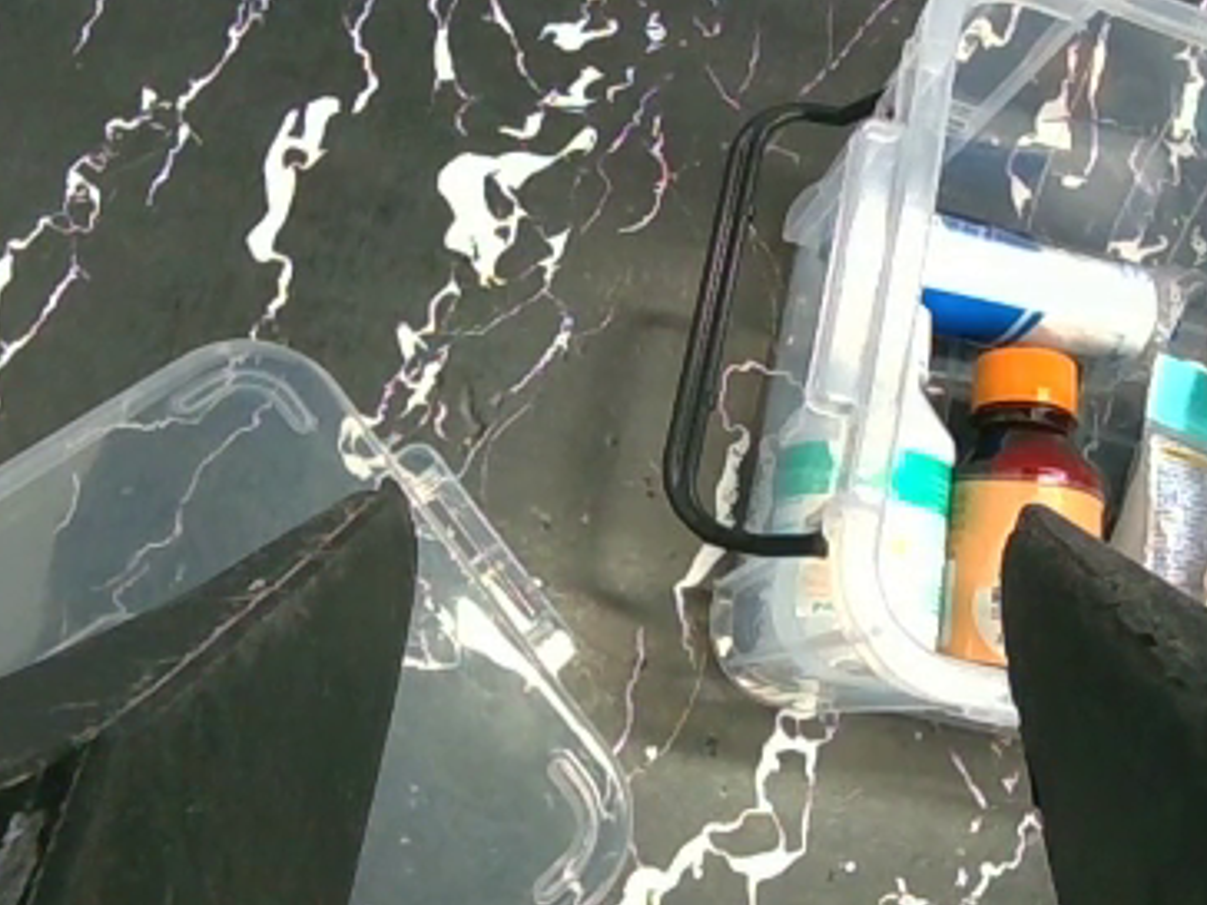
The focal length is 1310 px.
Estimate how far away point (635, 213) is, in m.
0.38
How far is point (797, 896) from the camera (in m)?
0.34
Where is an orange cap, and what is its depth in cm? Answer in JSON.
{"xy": [1022, 376], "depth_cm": 35.6}
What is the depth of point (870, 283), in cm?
26.2
